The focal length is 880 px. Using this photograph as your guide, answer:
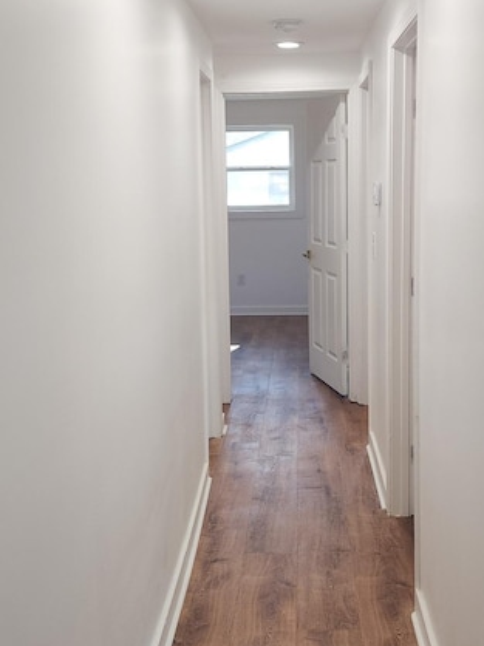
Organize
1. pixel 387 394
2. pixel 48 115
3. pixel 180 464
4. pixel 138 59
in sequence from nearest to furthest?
pixel 48 115 → pixel 138 59 → pixel 180 464 → pixel 387 394

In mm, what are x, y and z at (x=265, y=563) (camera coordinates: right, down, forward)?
(94, 955, 3527)

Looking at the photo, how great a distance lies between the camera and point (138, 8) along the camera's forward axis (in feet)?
8.36

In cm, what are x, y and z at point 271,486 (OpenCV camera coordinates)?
(15, 81, 438)

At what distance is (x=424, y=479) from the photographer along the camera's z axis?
2900 mm

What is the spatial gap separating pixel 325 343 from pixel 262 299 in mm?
2855

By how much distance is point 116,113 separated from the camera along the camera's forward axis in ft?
7.37

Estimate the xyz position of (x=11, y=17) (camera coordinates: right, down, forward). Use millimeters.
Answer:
(-378, -502, 1434)

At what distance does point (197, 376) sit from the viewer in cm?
407

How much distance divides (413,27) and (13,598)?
2.33 m

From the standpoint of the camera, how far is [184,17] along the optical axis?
3.64 metres

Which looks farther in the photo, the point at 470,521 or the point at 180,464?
the point at 180,464

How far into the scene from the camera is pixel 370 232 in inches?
188

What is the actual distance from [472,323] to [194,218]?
2246 mm

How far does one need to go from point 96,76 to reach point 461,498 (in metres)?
1.36

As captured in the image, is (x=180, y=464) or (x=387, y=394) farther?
(x=387, y=394)

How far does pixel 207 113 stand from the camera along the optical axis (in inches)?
197

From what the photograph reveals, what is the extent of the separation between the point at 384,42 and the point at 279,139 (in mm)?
5045

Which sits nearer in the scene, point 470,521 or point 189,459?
point 470,521

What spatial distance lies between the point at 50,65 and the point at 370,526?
2.77m

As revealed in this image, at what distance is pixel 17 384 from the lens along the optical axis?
1470mm

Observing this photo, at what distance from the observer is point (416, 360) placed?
3.03 meters

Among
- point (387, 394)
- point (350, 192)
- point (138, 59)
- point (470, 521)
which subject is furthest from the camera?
point (350, 192)
